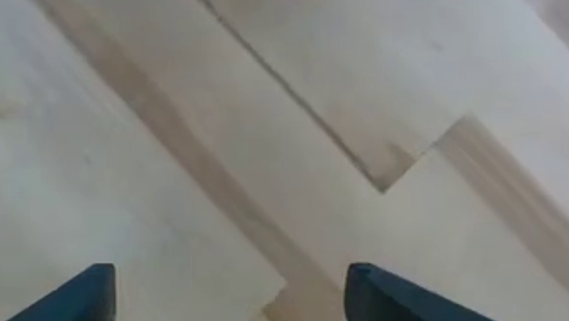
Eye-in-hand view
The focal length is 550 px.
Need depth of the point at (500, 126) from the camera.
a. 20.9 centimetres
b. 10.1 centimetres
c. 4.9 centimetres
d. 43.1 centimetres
a
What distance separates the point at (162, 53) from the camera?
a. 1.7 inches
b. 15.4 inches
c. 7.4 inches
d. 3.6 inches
c
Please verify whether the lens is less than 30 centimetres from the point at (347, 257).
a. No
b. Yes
b
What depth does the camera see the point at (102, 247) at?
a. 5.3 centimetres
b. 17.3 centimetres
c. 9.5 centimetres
b
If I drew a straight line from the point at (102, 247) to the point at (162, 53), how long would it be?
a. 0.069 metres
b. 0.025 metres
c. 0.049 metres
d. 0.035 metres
a
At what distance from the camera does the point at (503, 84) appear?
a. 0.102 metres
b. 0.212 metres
b
